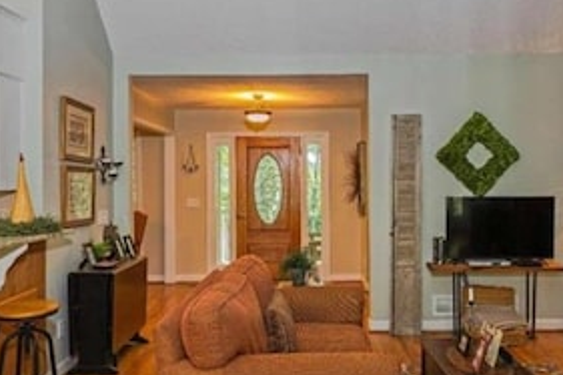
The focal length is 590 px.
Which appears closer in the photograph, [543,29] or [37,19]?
[37,19]

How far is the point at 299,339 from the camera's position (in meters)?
3.53

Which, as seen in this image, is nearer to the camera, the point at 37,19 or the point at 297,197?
the point at 37,19

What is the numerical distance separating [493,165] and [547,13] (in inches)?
56.2

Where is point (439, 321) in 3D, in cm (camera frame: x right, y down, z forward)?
(153, 129, 556)

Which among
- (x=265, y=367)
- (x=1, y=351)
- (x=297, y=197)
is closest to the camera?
(x=265, y=367)

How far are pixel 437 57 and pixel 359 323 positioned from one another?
9.38 feet

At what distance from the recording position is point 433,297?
557 cm

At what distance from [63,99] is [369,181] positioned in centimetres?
280

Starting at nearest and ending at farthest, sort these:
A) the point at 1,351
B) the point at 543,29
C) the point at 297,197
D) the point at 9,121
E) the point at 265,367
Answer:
the point at 265,367 → the point at 1,351 → the point at 9,121 → the point at 543,29 → the point at 297,197

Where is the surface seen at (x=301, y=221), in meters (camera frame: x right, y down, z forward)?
(0.31, 0.50, 8.53)

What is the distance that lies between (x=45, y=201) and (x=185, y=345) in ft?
7.09

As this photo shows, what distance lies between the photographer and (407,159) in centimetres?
552

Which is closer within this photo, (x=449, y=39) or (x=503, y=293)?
(x=503, y=293)

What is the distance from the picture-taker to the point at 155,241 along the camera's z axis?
27.9 feet

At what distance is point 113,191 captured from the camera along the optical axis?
5.61 metres

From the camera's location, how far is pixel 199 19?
5.26 m

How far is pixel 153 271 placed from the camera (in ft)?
27.8

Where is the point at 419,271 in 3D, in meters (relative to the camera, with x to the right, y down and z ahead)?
(1.32, 0.80, 5.50)

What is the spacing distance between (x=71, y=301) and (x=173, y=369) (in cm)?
228

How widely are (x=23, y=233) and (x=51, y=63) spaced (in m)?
1.29

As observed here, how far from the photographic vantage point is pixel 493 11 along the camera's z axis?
5.06 metres

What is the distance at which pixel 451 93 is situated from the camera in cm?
555
